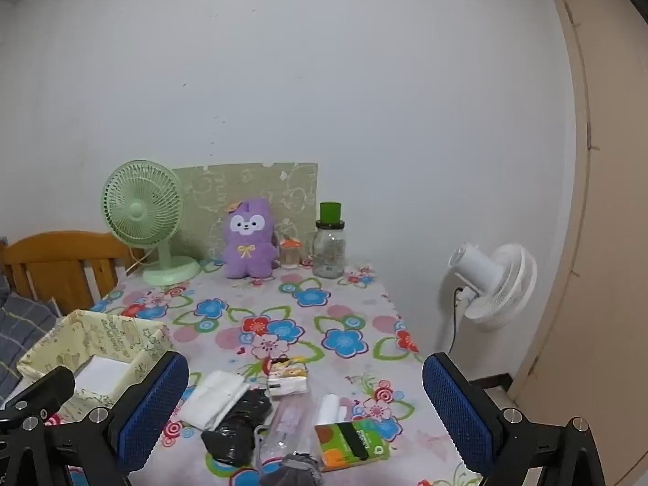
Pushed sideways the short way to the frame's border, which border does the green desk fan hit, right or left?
left
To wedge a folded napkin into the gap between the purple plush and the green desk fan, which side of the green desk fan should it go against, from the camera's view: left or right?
right
